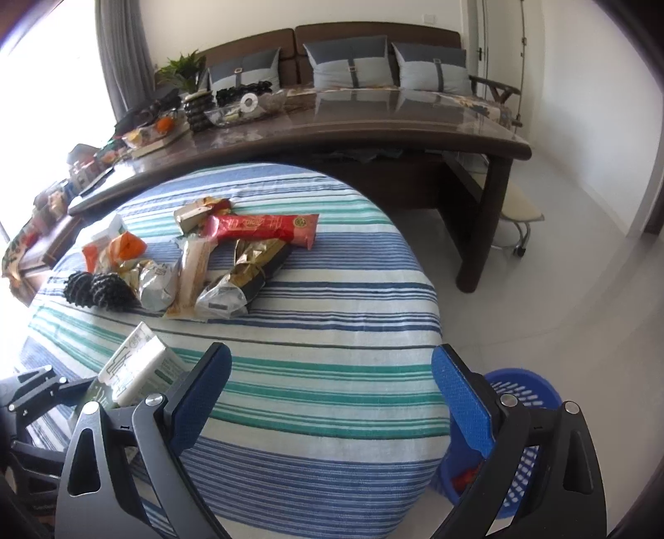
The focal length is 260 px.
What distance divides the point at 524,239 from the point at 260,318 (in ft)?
3.161

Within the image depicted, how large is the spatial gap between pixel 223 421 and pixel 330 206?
0.244 metres

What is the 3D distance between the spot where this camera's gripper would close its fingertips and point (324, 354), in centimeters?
4.3

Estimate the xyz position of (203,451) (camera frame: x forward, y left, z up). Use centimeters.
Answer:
(12.1, 8.1, -11.5)

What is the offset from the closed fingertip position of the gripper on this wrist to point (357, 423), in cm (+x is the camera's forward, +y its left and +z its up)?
(0.4, -1.6, -5.3)

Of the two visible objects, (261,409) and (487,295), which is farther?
(487,295)

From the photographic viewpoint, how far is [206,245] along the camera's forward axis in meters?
0.220

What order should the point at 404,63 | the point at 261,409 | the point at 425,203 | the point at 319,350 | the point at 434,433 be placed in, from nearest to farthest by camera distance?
the point at 434,433 → the point at 261,409 → the point at 319,350 → the point at 425,203 → the point at 404,63

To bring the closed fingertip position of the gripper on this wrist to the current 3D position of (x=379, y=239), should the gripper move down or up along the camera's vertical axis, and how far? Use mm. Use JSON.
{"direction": "up", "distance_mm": 69}

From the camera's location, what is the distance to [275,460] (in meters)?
0.119

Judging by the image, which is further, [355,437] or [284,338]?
[284,338]

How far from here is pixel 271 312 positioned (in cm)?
19.6

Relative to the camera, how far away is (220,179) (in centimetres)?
39.6

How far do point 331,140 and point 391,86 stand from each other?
1496 millimetres

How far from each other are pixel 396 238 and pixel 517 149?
0.431m

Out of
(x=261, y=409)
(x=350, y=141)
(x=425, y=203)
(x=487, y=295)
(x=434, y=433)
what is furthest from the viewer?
(x=425, y=203)

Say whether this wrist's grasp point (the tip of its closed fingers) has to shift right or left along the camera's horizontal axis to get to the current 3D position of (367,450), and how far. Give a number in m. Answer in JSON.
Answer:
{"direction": "right", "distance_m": 0.021}

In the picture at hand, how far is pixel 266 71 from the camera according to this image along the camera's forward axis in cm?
135.8

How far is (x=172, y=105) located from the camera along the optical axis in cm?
134.7

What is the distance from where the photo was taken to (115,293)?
7.20 inches

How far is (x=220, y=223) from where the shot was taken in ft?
0.798

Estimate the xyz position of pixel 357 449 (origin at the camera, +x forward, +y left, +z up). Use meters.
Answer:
(0.122, -0.016, -0.101)

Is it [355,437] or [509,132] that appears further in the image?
[509,132]

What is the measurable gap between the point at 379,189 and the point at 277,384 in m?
0.772

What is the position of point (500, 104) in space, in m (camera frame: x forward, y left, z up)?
(1.115, -1.117, 1.109)

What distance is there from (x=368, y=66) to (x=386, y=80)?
0.166 meters

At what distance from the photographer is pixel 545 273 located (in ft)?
2.394
